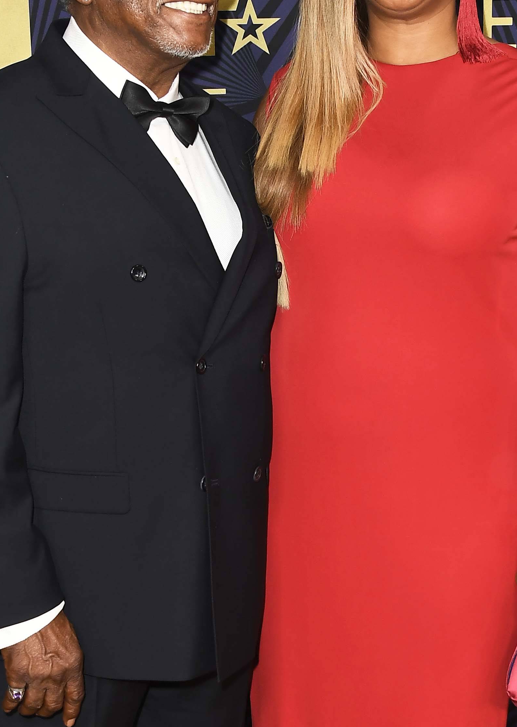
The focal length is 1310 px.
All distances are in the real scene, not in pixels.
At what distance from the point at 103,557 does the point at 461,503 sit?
54 cm

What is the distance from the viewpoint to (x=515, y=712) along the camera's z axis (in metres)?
2.54

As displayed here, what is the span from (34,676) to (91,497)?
0.26 metres

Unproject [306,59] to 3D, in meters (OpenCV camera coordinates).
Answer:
(0.07, -0.45, 2.04)

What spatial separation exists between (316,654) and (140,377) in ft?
1.81

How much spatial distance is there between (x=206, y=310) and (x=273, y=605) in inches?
20.3

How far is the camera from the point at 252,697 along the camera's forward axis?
2.16m

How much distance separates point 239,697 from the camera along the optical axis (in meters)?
2.07

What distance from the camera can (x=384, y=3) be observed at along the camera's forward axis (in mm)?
1997

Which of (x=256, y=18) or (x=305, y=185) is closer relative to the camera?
(x=305, y=185)

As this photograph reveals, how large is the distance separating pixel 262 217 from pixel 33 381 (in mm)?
445

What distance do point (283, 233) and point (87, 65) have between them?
368 mm

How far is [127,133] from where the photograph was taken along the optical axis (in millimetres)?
1856

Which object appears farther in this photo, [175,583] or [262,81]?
[262,81]

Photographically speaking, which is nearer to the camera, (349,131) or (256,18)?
(349,131)

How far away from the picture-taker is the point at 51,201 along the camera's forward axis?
1.77m

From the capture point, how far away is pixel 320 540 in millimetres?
2010

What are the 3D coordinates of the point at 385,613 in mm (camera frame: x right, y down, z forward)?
(196, 383, 1986)

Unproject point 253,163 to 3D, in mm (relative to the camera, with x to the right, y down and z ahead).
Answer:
(-7, -305, 2076)

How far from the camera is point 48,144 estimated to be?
1801 millimetres

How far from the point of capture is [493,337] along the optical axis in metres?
1.95
